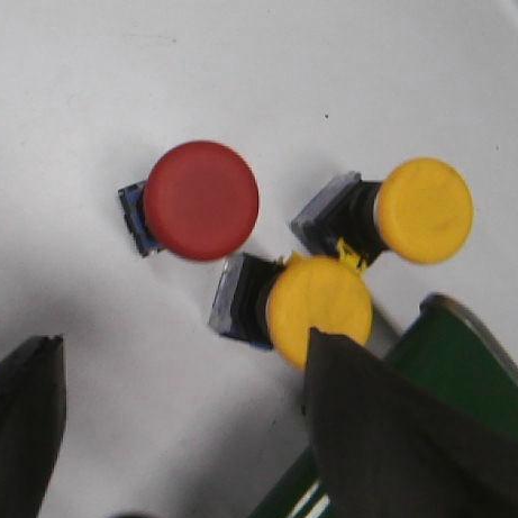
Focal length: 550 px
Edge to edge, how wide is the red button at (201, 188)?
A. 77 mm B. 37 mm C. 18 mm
B
